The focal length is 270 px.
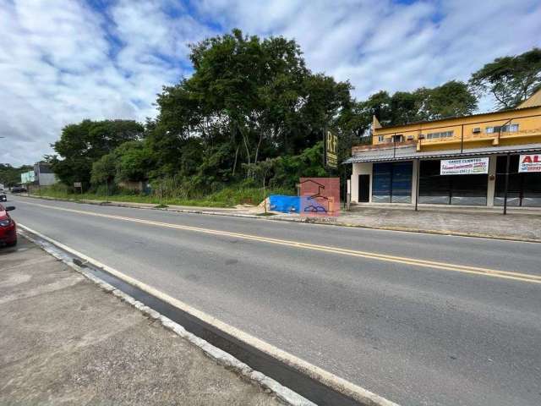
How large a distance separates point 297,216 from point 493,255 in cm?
894

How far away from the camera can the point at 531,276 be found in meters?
4.96

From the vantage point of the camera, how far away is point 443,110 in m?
29.7

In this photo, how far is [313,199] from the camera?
1595 centimetres

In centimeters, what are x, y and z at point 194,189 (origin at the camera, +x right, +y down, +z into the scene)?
(-787, -136, 2762)

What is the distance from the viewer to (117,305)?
398cm

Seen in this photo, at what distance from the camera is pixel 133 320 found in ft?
11.6

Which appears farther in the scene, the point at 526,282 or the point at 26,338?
the point at 526,282

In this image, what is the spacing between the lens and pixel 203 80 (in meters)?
24.2

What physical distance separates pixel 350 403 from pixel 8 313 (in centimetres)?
477

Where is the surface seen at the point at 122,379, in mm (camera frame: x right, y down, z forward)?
(-1368, 1625, 2449)

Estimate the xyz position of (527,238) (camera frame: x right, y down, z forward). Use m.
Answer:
(8.12, 1.11, 8.38)

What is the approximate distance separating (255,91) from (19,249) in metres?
21.6

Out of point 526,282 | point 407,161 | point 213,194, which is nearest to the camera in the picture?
point 526,282

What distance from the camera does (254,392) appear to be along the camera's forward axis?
2246 mm

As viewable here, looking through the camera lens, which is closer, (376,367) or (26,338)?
(376,367)

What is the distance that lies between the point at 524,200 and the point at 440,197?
3.93 meters

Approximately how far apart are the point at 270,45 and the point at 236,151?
1101 centimetres

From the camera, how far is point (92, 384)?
2.40 metres

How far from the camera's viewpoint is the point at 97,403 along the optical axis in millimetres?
2174

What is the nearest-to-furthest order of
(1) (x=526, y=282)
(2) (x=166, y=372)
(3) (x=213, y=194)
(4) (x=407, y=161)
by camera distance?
(2) (x=166, y=372) < (1) (x=526, y=282) < (4) (x=407, y=161) < (3) (x=213, y=194)

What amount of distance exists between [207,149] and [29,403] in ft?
93.2
